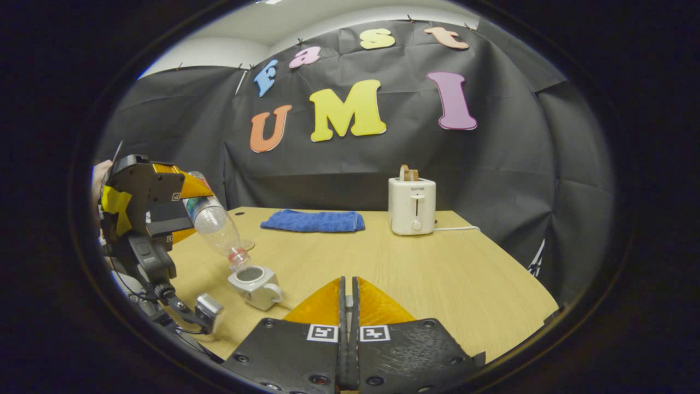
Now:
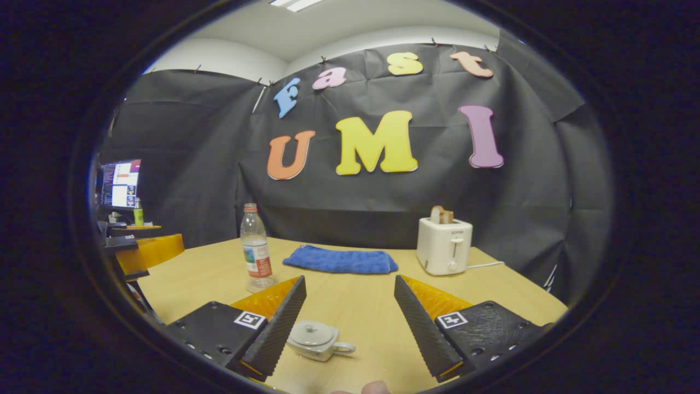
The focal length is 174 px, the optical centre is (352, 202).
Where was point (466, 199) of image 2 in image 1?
[439, 161]
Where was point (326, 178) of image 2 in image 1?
[302, 146]
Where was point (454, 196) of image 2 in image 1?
[425, 157]
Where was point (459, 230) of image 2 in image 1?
[420, 187]
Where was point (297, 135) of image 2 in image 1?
[276, 110]
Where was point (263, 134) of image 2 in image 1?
[245, 113]
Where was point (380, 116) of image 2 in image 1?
[350, 85]
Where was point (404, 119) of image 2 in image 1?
[373, 87]
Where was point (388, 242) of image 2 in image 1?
[362, 204]
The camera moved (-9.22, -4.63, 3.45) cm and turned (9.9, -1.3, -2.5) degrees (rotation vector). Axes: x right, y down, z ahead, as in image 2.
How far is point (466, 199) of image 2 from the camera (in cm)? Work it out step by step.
In image 1: (439, 161)
Lens distortion: too large to triangulate
Depth by eye ≈ 54.9 cm
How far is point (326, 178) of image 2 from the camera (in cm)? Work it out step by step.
In image 1: (302, 146)
Lens distortion: too large to triangulate
Depth by eye ≈ 76.2 cm
